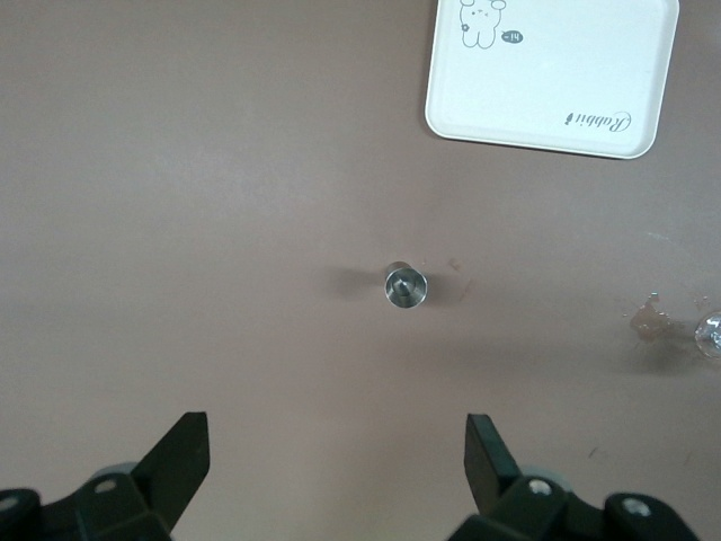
**To set a cup down as far from the cream tray at [552, 125] as possible, which side of the image should it go on, right or left?**
Left.

**Someone faces the lens and wants the small metal jigger at [406, 285]. Starting from the small wet stain at [650, 322], which way should they reach, their right or left?**
Right.

**Does moving the small wet stain at [650, 322] rightward, as the camera sees it, eat into the gap between it and the small metal jigger at [406, 285]?**
No.

